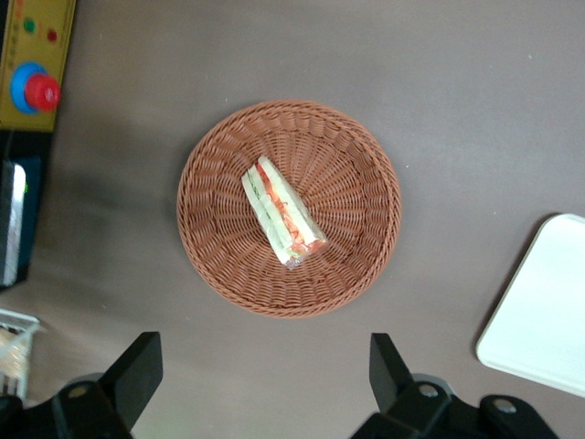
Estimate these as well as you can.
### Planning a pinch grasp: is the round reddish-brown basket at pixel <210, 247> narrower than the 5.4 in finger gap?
no

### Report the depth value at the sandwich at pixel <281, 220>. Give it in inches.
16.3 in

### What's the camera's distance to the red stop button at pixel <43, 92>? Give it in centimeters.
40.4 cm

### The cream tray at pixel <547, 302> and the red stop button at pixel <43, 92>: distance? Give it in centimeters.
74.6 cm

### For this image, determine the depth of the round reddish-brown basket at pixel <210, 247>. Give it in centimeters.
50.5 cm

